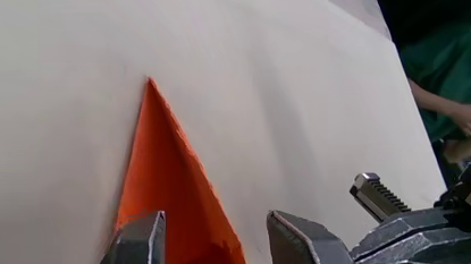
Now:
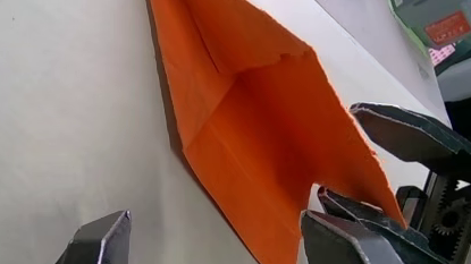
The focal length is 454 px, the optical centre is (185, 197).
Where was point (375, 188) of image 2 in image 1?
moved
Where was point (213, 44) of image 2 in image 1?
moved
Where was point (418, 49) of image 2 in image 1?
out of view
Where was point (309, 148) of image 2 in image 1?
moved
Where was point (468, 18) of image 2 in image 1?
out of view
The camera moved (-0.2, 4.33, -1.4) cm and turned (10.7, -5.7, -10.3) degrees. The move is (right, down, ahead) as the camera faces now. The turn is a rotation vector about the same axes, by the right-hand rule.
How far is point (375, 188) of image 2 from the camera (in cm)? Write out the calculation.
In image 1: it moved, so can't triangulate
Depth ~ 18.4 cm
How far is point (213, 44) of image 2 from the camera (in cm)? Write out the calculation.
In image 1: it moved, so can't triangulate
Depth ~ 18.3 cm
